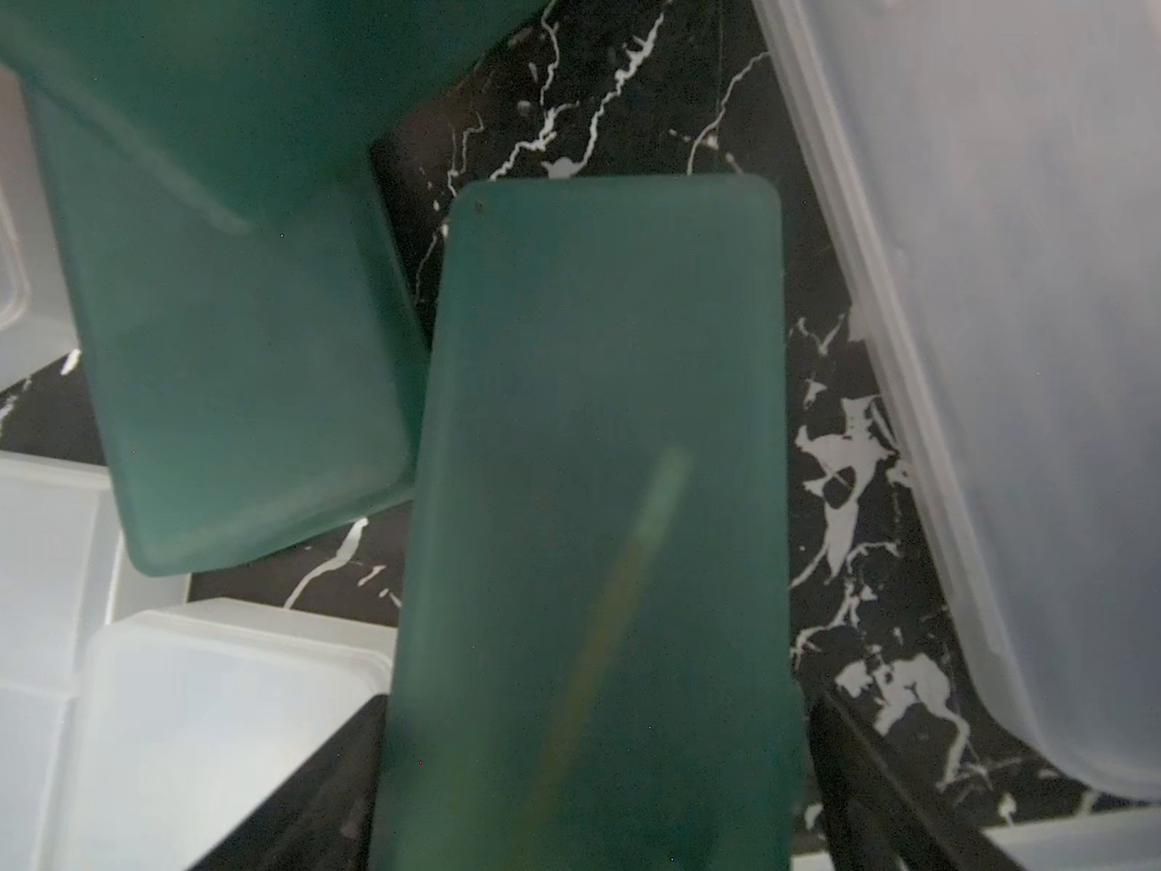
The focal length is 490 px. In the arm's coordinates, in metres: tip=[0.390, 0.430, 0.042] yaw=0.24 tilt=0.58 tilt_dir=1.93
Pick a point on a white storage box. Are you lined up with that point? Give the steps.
White storage box: at (1094, 342)
Spot straight below the gripper: (615, 683)
Error right in the image ≈ 0.108 m
Error up in the image ≈ 0.074 m
Image right, in the arm's axes = (cos(yaw), sin(yaw)) = (cos(0.24), sin(0.24)) = (0.971, 0.238)
Image up, in the arm's axes = (-sin(yaw), cos(yaw)) = (-0.238, 0.971)
Move = error right · image right + error up · image up = 0.108 · (0.971, 0.238) + 0.074 · (-0.238, 0.971) = (0.087, 0.098) m
Goal = tip + move = (0.390, 0.430) + (0.087, 0.098) = (0.477, 0.528) m
Length of the move = √(0.087² + 0.098²) = 0.131 m
Lined up (within 0.02 m)? 0.131 ≥ 0.02, so no
